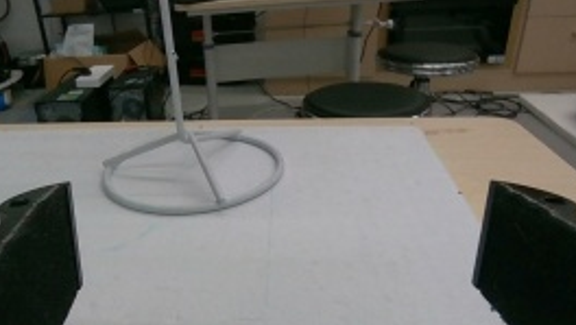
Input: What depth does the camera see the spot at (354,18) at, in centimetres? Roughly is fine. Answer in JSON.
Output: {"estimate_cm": 185}
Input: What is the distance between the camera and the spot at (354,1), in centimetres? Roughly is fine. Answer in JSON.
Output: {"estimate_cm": 146}
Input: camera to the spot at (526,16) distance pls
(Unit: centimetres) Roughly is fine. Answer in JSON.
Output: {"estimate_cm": 247}
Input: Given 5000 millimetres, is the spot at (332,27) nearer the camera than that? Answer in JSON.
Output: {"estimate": true}
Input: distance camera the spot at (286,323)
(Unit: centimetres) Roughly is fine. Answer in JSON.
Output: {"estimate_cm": 22}
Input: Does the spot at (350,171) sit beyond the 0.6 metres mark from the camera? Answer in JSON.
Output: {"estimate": false}
